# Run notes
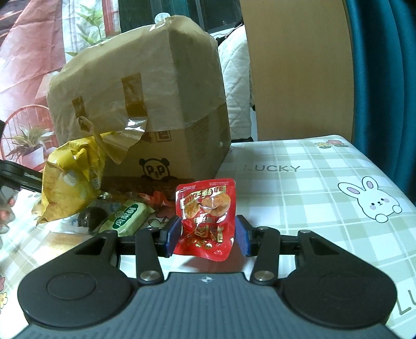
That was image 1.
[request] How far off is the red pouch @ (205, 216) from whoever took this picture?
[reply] Approx. 13.5 cm.
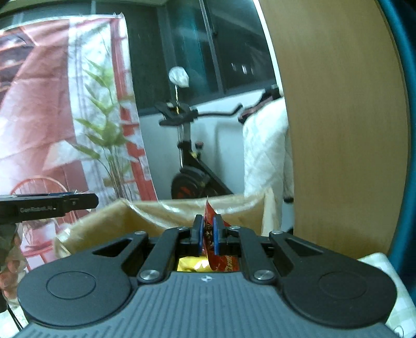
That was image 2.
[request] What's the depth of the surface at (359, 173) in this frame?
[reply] Approx. 34.4 cm.
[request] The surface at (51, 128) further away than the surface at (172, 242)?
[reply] Yes.
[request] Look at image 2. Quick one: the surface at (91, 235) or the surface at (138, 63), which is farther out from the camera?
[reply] The surface at (138, 63).
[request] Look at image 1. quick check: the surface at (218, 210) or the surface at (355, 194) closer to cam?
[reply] The surface at (218, 210).
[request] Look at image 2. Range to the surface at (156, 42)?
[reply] Approx. 159.4 cm.
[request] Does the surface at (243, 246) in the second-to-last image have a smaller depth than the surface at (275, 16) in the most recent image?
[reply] Yes.
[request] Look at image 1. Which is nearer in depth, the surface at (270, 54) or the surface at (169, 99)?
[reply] The surface at (169, 99).
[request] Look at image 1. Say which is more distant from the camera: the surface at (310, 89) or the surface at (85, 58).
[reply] The surface at (310, 89).
